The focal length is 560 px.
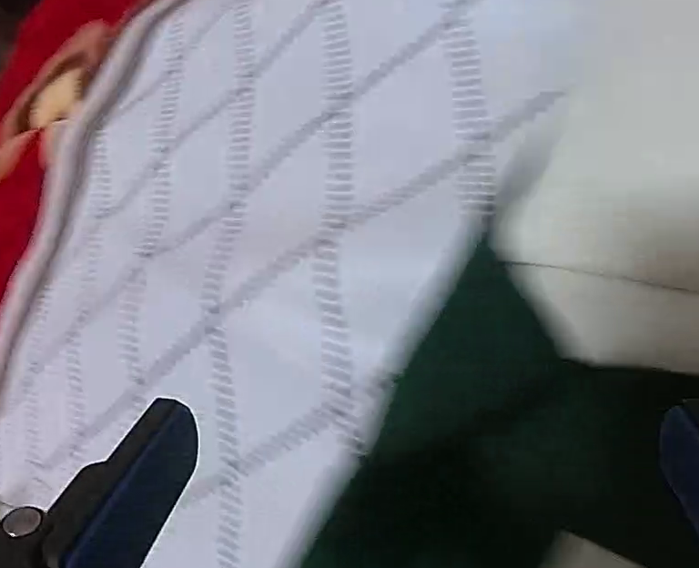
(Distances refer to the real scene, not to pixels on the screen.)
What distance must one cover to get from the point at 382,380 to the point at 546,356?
0.052 m

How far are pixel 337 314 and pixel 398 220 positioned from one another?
0.038 metres

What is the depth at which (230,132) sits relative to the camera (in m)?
0.250

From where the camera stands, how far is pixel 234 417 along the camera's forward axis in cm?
20.1

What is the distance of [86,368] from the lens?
27.6 cm

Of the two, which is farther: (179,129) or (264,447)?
(179,129)

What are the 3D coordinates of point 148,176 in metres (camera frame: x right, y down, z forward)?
(-0.108, -0.055, 0.282)

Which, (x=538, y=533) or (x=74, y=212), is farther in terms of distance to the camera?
(x=74, y=212)

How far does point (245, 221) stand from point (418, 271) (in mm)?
86

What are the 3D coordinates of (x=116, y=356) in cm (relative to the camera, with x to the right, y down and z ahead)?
(-11.7, 3.7, 26.0)

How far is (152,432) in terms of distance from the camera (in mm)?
95

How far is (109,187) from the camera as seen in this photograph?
11.95 inches

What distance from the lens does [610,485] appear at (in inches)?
5.11

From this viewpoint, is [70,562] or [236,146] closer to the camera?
[70,562]

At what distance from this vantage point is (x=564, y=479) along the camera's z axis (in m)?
0.137

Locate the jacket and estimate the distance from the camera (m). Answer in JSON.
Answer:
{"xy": [515, 532], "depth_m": 0.140}

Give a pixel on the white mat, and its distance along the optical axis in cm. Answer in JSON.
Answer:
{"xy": [278, 167], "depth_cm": 22.8}

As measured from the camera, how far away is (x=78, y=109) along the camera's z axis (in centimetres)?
34.5

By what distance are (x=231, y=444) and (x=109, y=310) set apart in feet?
0.395
